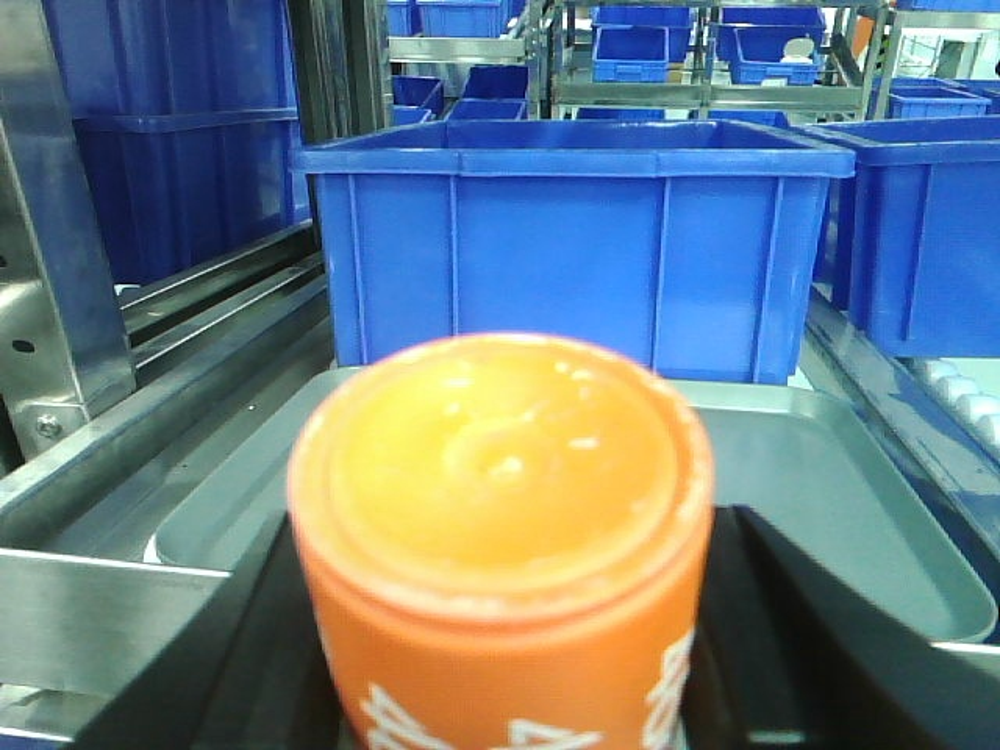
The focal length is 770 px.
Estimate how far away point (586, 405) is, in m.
0.09
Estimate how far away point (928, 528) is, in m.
0.36
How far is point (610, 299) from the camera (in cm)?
52.8
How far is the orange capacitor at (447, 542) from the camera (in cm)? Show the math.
Real size ≈ 4.2 cm
Edges: (294, 542), (708, 542)
Size in the image = 708 - 294 = 414 px
Depth = focal length · real size / size in the image = 770 · 4.2 / 414 = 7.8 cm
